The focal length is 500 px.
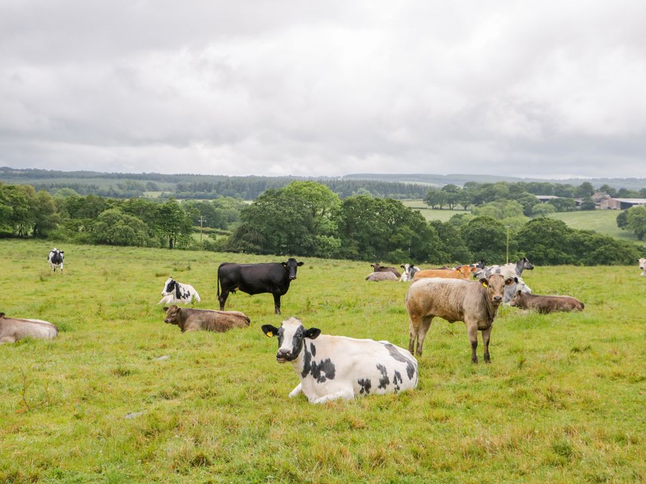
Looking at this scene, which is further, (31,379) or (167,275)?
(167,275)

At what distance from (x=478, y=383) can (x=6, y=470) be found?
299 inches

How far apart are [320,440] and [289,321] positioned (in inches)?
110

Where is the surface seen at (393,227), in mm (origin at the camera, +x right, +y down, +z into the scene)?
(10990, -2219, 77250)

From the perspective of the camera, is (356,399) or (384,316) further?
(384,316)

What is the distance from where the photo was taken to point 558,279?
2689 cm

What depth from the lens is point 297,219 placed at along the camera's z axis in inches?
2677

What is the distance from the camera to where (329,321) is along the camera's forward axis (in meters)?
16.6

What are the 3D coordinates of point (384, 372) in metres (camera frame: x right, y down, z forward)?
(1.13, 2.41, 9.13)

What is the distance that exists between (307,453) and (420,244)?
72792mm

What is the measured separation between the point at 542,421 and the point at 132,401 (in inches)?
273

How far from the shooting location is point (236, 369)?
36.4 ft

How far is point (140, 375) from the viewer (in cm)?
1079

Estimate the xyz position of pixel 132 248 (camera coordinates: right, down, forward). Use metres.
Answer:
(-22.19, 0.73, 57.78)

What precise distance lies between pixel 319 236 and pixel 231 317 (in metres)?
54.3

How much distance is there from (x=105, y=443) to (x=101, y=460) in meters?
0.57

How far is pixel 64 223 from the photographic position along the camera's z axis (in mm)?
73812

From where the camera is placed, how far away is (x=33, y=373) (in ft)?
35.2

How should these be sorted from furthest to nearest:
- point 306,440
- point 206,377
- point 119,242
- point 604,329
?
point 119,242, point 604,329, point 206,377, point 306,440

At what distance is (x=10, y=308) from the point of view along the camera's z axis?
64.3ft

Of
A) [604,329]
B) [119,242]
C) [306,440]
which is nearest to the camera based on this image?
[306,440]

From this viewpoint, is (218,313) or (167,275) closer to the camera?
(218,313)

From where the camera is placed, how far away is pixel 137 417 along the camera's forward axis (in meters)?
7.93
